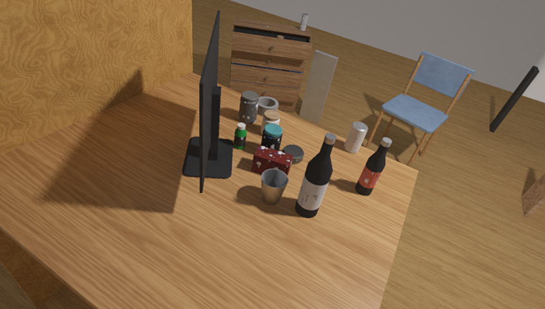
[INFO] depth to the can @ column 355, row 137: 1224 millimetres.
[INFO] dist the can @ column 355, row 137 to the bottle @ column 373, row 168: 242 millimetres.
[INFO] the bottle @ column 373, row 168 z distance from camera: 1012 millimetres.
[INFO] d_depth(the spot at pixel column 265, row 104, the spot at pixel column 267, row 152): 382 millimetres.
[INFO] the spot at pixel column 109, row 173 observed depth: 991 millimetres.
[INFO] straight-line distance the spot at pixel column 250, row 86 to the spot at pixel column 109, row 173: 1944 millimetres.
[INFO] viewer distance to the spot at pixel column 268, row 170: 981 millimetres.
